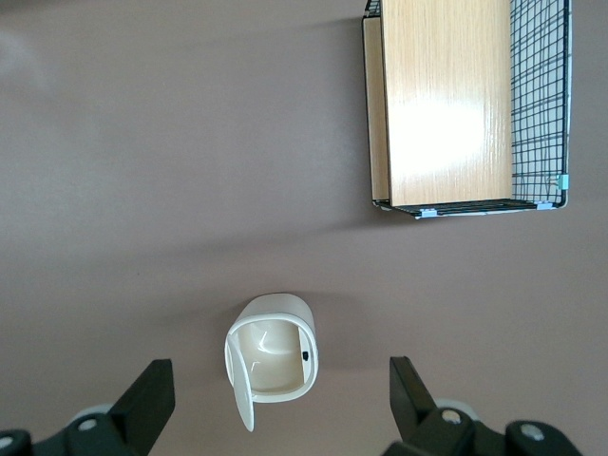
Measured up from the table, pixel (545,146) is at 8.3 in.
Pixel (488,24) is 5.7 in above the table.
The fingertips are 19.1 in off the table.
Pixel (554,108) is 8.8 in above the table.
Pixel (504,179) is 5.9 in above the table.
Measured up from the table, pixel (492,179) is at 5.9 in.
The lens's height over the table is 24.9 in.
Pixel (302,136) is 0.0 in above the table.
